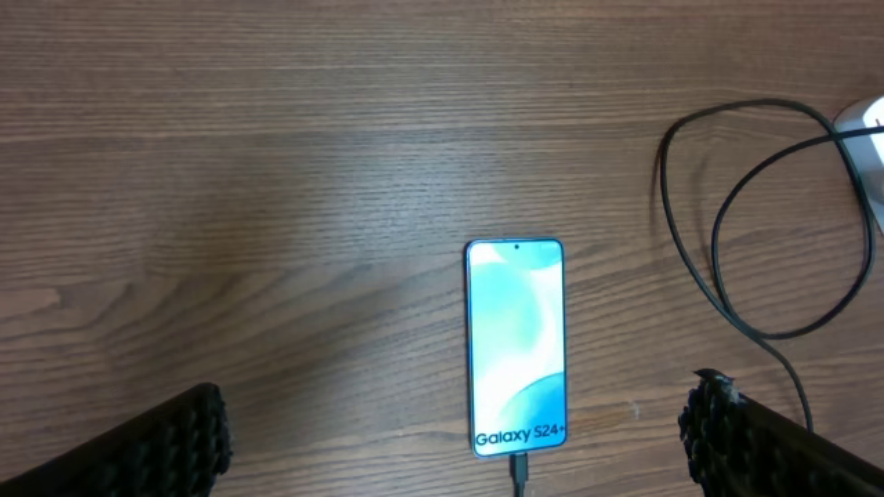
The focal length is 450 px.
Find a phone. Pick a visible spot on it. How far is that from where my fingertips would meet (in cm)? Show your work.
Where the fingertips would meet: pixel (438, 408), depth ≈ 9.5 cm
Phone: pixel (514, 267), depth ≈ 32.8 cm
Ahead = object depth - fingertip depth = 32.8 - 9.5 = 23.3 cm
Right of the fingertips ≈ 5.3 cm
Down from the fingertips ≈ -2.1 cm
Distance = √(ahead² + right² + down²) = √(23.3² + 5.3² + (-2.1)²) = 24.0 cm
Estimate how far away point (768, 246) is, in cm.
39.5
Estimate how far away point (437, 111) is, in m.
0.32
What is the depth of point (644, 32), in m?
0.36
